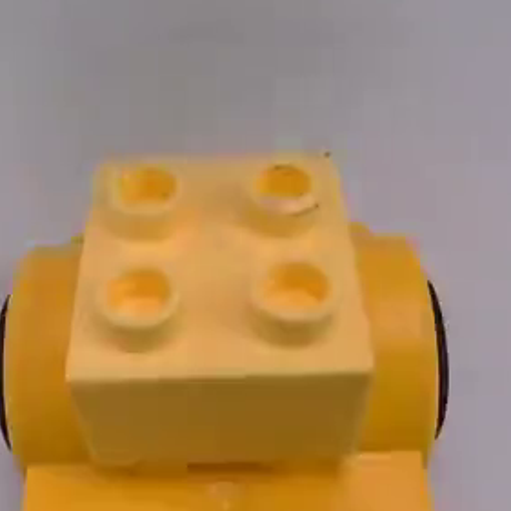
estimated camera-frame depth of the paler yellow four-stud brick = 0.078m
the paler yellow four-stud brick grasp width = 0.032m
